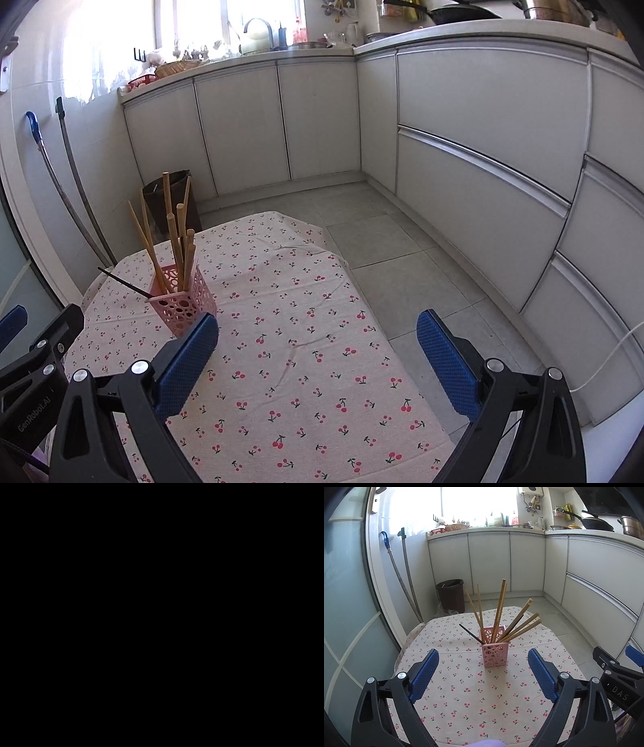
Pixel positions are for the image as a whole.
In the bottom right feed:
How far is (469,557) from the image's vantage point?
109.6cm

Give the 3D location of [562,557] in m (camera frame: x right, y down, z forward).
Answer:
(0.684, -0.524, 0.813)

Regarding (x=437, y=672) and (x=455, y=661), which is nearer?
(x=437, y=672)

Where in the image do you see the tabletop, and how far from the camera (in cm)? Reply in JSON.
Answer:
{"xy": [463, 697], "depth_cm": 27.0}

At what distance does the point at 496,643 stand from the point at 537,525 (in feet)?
5.713

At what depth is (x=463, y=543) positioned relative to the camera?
3.328 ft

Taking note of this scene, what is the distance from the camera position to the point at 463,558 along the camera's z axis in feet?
3.598

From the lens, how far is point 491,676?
0.325 meters

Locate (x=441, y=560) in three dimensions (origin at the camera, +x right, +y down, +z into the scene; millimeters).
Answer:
(-421, -571, 1085)

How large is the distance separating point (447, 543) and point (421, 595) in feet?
1.863

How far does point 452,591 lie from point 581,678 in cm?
100.2

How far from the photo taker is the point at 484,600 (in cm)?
134.5

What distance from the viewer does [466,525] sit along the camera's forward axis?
1.045 metres

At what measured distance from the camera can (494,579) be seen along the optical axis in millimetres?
1229

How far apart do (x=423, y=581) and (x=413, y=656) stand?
76.3cm

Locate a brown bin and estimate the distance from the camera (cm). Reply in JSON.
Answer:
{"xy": [450, 595], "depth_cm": 99.5}

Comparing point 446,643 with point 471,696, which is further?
point 446,643

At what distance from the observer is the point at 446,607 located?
106.6cm

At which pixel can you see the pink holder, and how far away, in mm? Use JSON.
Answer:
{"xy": [495, 653], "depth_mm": 317}

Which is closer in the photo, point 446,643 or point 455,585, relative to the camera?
point 446,643
